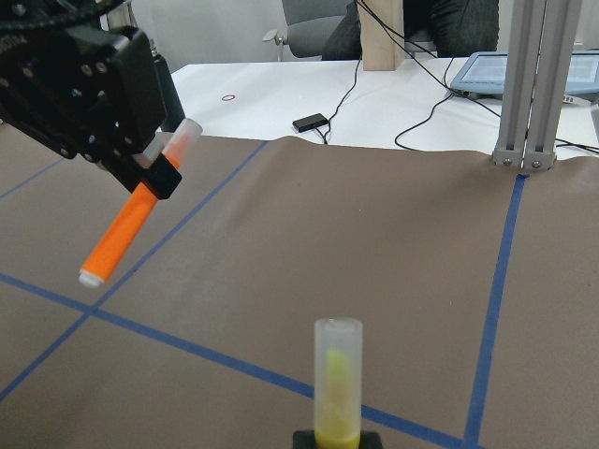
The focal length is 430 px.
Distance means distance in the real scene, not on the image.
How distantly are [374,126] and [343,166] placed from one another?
35.4 centimetres

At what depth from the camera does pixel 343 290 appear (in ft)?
1.447

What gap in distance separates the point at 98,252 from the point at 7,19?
0.414ft

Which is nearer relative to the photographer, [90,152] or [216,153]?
[90,152]

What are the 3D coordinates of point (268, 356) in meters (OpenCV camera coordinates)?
(-0.029, 0.122, 0.394)

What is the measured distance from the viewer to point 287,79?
129.8 cm

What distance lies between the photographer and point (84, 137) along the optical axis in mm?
252

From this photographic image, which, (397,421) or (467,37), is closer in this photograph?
(397,421)

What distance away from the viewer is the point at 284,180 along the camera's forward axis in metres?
0.633

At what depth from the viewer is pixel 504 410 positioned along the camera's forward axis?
319 millimetres

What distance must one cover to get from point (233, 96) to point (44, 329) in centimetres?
92.3

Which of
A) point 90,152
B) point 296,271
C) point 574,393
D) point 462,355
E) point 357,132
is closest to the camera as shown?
point 90,152

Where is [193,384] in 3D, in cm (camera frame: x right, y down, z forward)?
(-9.5, 14.5, 38.5)

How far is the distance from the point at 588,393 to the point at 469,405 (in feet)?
0.282

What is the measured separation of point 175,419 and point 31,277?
32.6 cm

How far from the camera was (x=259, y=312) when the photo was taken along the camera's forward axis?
0.438 meters

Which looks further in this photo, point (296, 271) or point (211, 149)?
point (211, 149)

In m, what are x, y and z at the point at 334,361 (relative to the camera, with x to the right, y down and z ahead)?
(0.012, 0.046, 0.144)

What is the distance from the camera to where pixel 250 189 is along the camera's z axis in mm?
631

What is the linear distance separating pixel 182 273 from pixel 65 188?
372 millimetres

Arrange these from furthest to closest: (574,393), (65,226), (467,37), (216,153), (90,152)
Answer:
1. (467,37)
2. (216,153)
3. (65,226)
4. (574,393)
5. (90,152)

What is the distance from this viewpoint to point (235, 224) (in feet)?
1.862

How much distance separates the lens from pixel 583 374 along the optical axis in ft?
1.079
